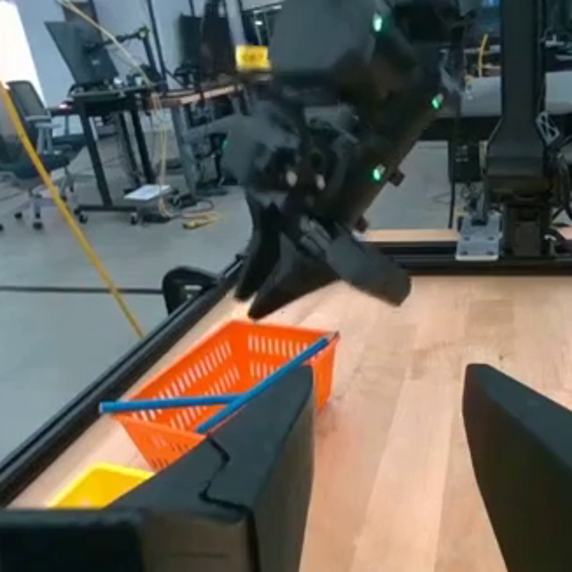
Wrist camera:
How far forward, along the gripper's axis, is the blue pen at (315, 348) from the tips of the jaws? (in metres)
0.316 metres
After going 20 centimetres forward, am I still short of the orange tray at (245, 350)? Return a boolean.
true
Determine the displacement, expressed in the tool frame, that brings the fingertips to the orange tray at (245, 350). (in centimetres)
left 9.8 centimetres, down 16.4 centimetres, forward 36.3 centimetres
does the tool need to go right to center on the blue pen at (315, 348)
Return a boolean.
false
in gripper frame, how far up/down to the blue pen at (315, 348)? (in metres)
down 0.140 metres
